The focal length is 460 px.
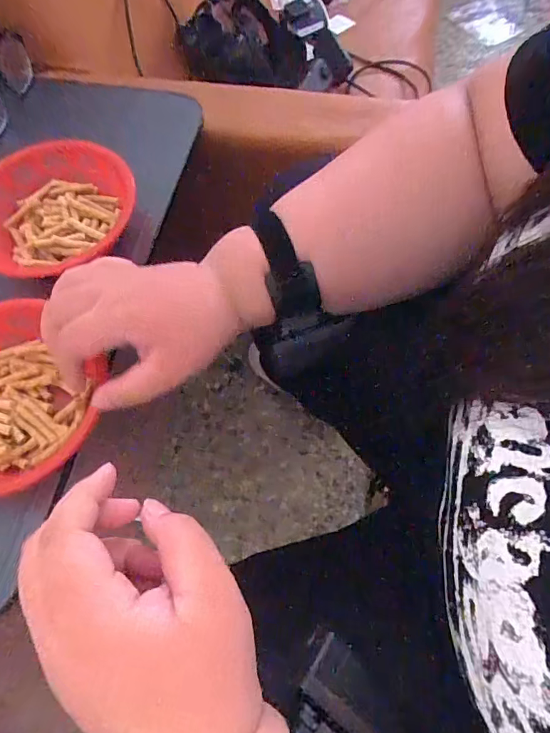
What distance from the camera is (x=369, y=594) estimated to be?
42.9cm

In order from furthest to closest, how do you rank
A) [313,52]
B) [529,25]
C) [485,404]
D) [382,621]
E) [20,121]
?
1. [529,25]
2. [313,52]
3. [20,121]
4. [382,621]
5. [485,404]

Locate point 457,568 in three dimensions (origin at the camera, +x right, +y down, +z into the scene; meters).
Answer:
(0.085, 0.095, 0.216)

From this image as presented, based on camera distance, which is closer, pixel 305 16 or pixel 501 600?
pixel 501 600

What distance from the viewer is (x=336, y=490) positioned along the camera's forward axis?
848 millimetres

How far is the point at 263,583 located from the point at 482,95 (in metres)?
0.458

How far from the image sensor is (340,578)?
44.0 centimetres

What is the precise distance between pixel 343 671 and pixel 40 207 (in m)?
0.509

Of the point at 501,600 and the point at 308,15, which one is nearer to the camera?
the point at 501,600

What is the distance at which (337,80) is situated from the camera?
2.890 ft

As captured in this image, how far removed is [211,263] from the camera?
342 millimetres

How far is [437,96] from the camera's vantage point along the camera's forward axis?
363mm

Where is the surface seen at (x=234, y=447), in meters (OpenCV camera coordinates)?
(-0.080, 0.158, 0.889)

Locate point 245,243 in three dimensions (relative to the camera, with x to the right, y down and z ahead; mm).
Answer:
(-22, -89, 336)

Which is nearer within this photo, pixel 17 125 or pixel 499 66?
pixel 499 66

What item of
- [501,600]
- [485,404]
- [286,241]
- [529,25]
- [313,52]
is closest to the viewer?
[501,600]

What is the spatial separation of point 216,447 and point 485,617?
0.733 metres

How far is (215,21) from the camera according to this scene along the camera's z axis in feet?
2.717

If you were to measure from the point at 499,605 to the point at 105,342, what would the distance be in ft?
0.878

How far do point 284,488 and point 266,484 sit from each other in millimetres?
34

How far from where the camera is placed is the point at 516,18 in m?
1.888

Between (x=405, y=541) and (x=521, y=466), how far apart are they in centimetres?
29.5

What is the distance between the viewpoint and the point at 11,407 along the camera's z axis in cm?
38.1
